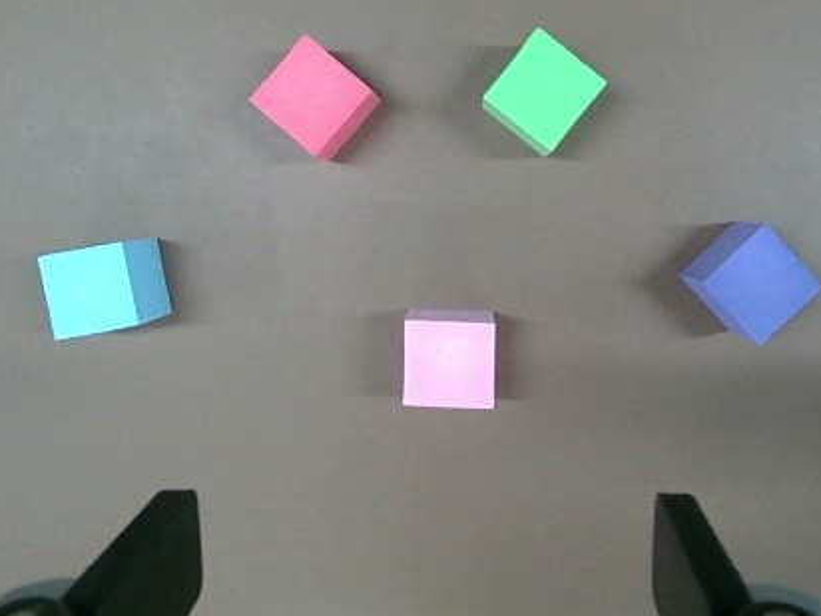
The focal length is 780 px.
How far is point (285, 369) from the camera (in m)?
0.59
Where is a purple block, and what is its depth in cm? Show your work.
Pixel: (754, 282)
Edges: (715, 242), (788, 319)
Apparent size = √((788 - 715)² + (319 - 242)²) = 106 px
Real size ≈ 7.3 cm
Distance from the camera = focal length × real size / apparent size = 780 × 7.3 / 106 = 53.7 cm
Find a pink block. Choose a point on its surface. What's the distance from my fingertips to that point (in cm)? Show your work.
Where the fingertips would meet: pixel (426, 537), depth ≈ 16.4 cm
Pink block: pixel (315, 98), depth ≈ 52.0 cm
Ahead = object depth - fingertip depth = 52.0 - 16.4 = 35.6 cm
Right of the fingertips ≈ -9.7 cm
Down from the fingertips ≈ -16.1 cm
Distance = √(ahead² + right² + down²) = √(35.6² + (-9.7)² + (-16.1)²) = 40.3 cm
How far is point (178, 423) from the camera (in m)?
0.59
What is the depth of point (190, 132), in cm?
57.8
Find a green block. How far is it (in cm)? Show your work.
Pixel: (545, 88)
Edges: (512, 129), (572, 55)
Apparent size = √((572 - 512)² + (129 - 55)²) = 95 px
Real size ≈ 6.4 cm
Distance from the camera = focal length × real size / apparent size = 780 × 6.4 / 95 = 52.5 cm
